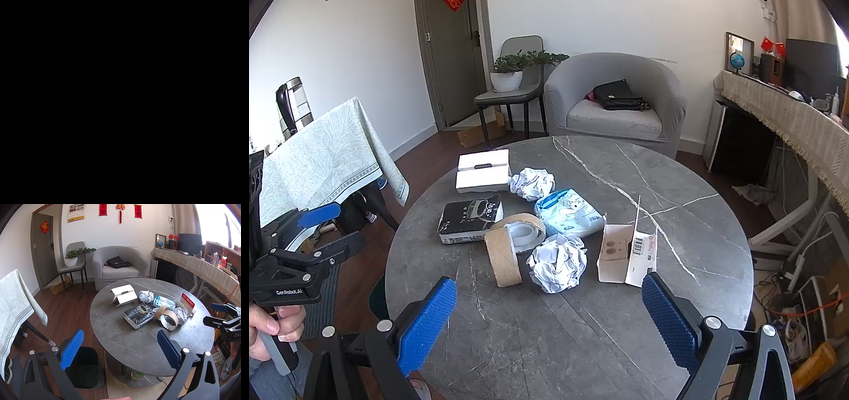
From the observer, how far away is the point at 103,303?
310 mm

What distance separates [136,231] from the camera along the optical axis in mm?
1271

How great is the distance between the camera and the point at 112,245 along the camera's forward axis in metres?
1.41

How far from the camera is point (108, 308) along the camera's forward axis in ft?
0.95

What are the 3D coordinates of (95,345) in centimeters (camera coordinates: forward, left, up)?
(71.2, 20.6, -34.8)

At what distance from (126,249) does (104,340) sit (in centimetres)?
152.1

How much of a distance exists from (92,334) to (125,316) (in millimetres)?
669

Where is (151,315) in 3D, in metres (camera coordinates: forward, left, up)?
(0.233, -0.082, -0.030)

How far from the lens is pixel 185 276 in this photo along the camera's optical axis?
1.30 metres

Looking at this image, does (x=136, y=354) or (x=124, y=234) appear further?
(x=124, y=234)

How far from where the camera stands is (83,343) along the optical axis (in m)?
0.72

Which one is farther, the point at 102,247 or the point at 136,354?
the point at 102,247

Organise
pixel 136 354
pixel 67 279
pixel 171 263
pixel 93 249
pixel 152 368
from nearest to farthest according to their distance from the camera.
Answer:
pixel 152 368, pixel 136 354, pixel 93 249, pixel 171 263, pixel 67 279

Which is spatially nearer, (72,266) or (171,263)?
(72,266)

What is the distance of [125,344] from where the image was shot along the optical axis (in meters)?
0.19

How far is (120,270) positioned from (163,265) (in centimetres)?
84.6

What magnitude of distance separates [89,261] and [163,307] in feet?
5.40

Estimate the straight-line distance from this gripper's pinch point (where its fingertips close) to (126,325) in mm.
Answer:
109

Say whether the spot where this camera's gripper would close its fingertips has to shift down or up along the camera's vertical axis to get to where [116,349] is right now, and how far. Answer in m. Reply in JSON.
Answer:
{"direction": "down", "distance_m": 0.061}

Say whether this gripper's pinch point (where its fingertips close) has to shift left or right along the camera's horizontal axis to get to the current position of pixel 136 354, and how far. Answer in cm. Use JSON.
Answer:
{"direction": "right", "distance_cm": 3.6}

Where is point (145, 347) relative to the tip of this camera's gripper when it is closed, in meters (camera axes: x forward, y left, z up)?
(0.051, -0.056, -0.061)

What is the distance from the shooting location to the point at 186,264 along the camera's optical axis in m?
0.81

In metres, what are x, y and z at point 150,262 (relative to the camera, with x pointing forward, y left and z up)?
(1.663, -0.611, 0.831)

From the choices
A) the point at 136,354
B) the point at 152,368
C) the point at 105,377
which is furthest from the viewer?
the point at 105,377

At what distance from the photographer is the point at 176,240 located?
1.23 meters

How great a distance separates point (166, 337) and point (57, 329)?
1.05 metres

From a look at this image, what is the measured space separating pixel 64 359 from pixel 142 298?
274mm
